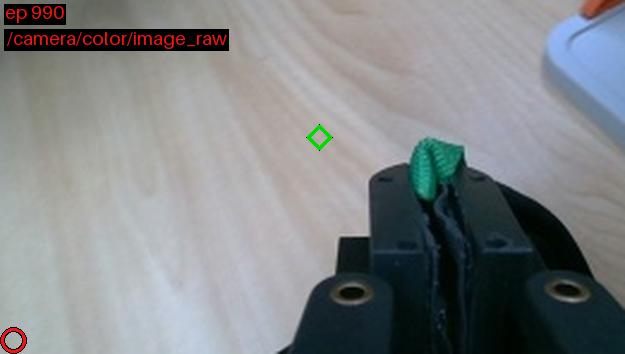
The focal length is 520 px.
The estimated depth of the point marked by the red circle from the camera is 21 cm.
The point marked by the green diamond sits 24 cm from the camera.
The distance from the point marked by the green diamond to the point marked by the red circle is 14 cm.
